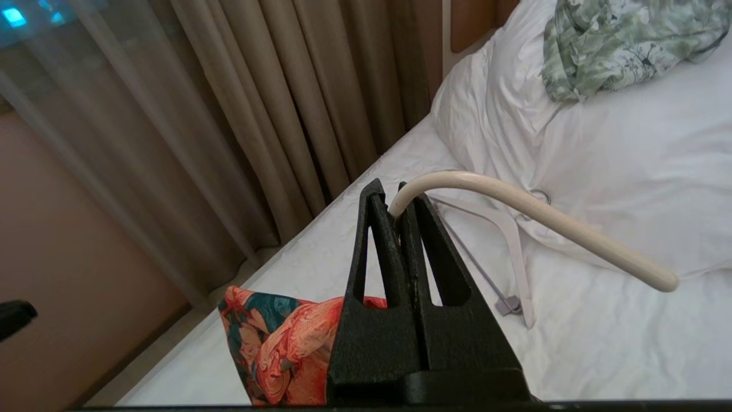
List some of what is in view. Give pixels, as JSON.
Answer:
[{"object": "shirt", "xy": [269, 337]}]

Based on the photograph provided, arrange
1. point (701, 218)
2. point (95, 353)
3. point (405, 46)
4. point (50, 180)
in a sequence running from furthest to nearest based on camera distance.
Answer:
1. point (405, 46)
2. point (95, 353)
3. point (50, 180)
4. point (701, 218)

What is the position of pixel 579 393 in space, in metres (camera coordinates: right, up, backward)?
(0.377, -0.330, -0.646)

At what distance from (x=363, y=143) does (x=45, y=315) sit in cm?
153.3

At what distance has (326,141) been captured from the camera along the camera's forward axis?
1761 millimetres

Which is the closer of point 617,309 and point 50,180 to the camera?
point 617,309

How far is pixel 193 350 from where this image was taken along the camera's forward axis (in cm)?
85.4

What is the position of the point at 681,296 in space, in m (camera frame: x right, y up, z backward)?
(0.638, -0.180, -0.737)

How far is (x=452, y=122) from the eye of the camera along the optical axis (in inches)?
45.49

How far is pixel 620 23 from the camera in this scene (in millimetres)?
760

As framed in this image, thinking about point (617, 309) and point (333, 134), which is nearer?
point (617, 309)

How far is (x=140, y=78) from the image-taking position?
49.46 inches

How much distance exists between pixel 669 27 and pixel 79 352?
6.919 feet

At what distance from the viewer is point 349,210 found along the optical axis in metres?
1.12

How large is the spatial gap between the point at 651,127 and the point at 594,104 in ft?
0.37

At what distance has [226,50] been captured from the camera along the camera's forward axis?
51.25 inches

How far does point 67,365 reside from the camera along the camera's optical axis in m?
1.43

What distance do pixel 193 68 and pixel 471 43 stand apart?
1.08 m
